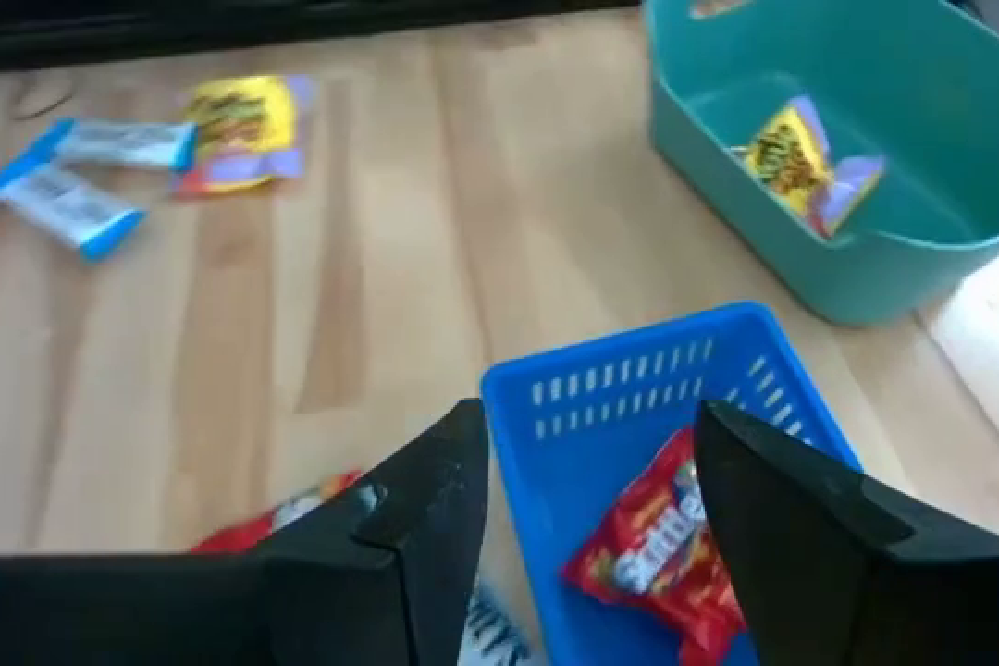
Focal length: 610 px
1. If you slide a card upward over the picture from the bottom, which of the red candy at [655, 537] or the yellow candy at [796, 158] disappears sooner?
the red candy
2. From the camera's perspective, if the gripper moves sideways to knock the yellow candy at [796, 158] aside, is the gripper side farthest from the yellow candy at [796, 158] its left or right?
left
